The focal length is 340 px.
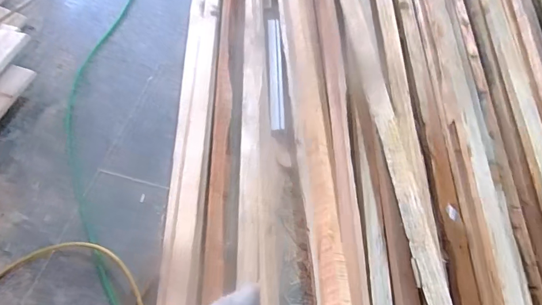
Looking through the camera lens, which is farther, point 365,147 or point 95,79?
point 95,79

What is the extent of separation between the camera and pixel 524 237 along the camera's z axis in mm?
543

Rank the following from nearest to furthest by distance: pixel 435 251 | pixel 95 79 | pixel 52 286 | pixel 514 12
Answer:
pixel 435 251, pixel 52 286, pixel 514 12, pixel 95 79

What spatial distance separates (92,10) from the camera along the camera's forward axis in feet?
3.22

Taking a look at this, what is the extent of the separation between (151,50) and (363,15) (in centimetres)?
53.8

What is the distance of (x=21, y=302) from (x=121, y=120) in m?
0.40

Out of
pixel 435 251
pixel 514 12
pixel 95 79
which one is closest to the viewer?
pixel 435 251

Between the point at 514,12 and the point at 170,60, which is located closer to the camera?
the point at 514,12

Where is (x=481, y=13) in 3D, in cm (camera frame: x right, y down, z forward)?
(46.1, -30.5, 75.0)

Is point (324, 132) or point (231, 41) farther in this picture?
point (231, 41)

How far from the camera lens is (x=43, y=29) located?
3.120ft

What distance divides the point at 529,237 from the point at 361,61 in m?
0.44

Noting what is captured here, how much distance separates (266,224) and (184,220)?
158 mm

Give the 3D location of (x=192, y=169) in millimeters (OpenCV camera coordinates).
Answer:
(-162, 35, 704)

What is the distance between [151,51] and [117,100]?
16.5cm

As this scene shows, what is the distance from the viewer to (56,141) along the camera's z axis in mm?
768

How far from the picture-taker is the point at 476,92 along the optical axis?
2.189 ft

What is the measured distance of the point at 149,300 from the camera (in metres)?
0.60

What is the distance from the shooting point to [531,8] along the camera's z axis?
0.71 metres

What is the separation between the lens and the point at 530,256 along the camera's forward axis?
52.9 centimetres

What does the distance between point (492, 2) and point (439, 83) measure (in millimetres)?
239

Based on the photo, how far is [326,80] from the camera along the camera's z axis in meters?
0.76

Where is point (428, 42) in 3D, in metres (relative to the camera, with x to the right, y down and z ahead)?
(0.359, -0.251, 0.780)
